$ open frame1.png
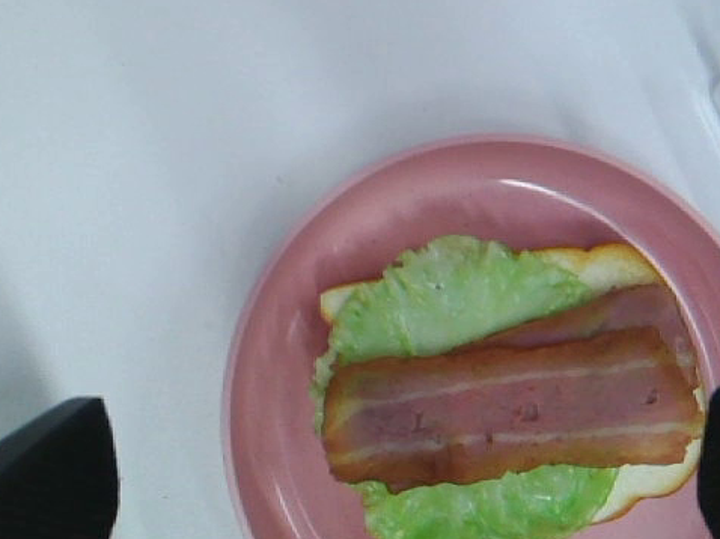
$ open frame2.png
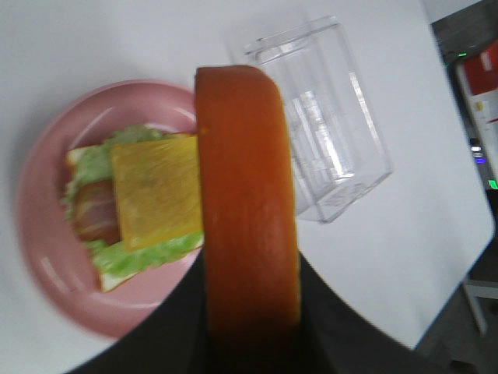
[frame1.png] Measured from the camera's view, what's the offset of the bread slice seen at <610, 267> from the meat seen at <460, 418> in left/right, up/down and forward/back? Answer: 2.3 inches to the right; 2.1 inches up; 0.9 inches forward
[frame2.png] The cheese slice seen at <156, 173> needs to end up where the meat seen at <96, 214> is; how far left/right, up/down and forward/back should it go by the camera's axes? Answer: 1.5 inches to the left; 1.2 inches down; 0.9 inches back
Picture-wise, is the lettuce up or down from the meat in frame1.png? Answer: Up
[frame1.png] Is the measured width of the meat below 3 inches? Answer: Yes
